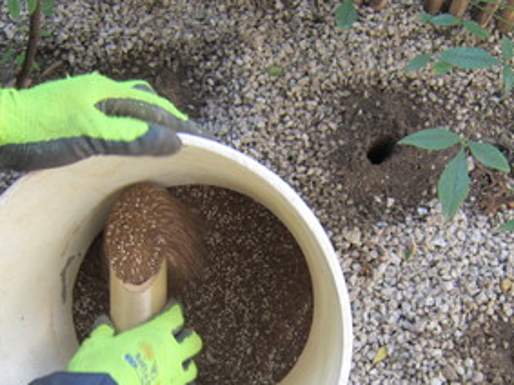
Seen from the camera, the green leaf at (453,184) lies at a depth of 0.96 meters.
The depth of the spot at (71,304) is 1.18 meters.
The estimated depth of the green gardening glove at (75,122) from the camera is 0.95 meters.
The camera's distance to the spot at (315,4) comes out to 1.34 meters.
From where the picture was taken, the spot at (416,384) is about 1.23 meters away.
